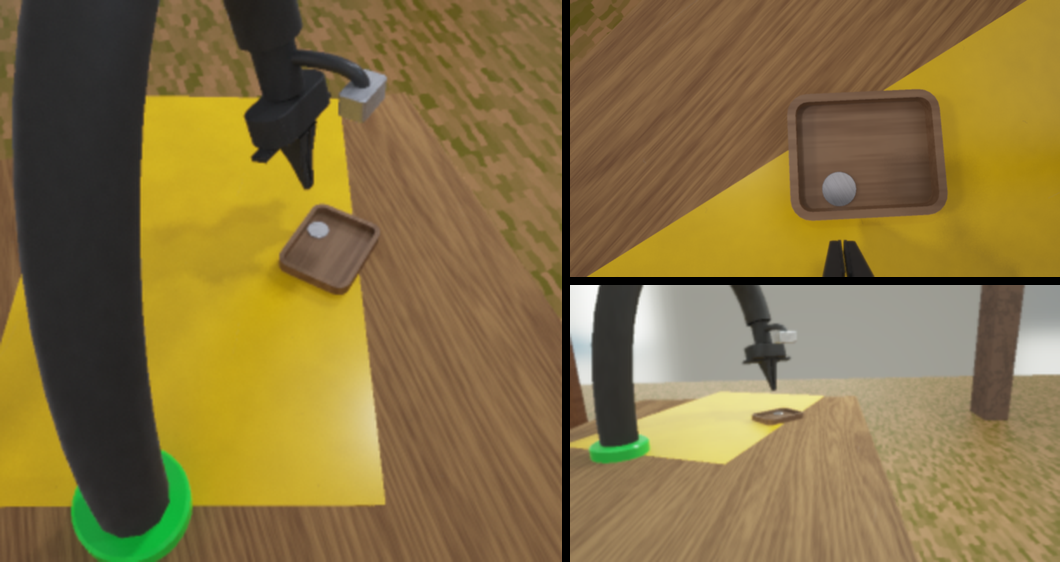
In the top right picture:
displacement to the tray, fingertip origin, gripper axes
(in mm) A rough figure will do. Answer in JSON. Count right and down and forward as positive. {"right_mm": 23, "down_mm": -23, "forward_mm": 63}
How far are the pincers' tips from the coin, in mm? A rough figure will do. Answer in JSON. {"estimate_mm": 52}
